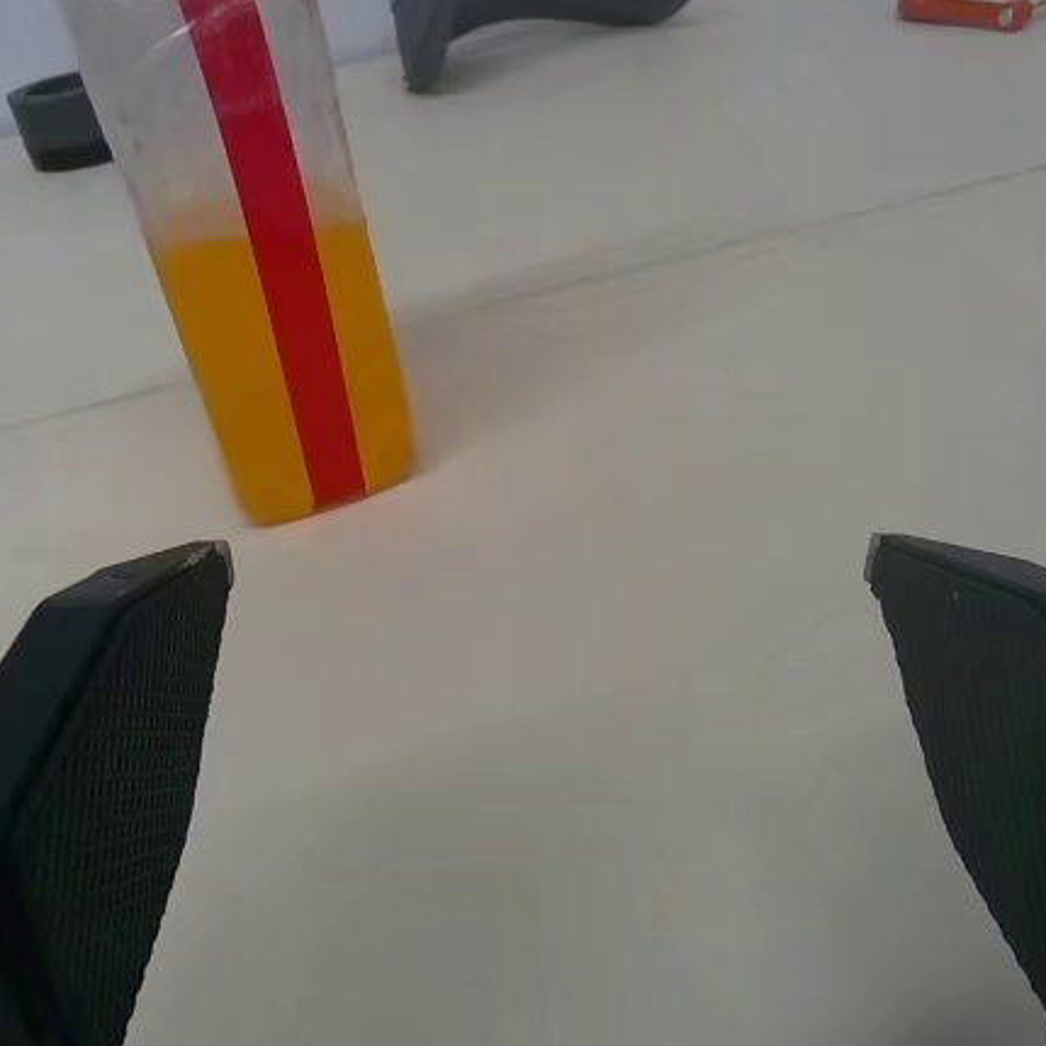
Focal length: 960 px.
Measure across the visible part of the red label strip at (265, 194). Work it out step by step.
Real size ≈ 1.1 cm
Opposite edges: (241, 202), (302, 184)
Apparent size = √((302 - 241)² + (202 - 184)²) = 64 px
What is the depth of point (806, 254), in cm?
26.9
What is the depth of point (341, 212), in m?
0.180
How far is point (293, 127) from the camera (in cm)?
17.0
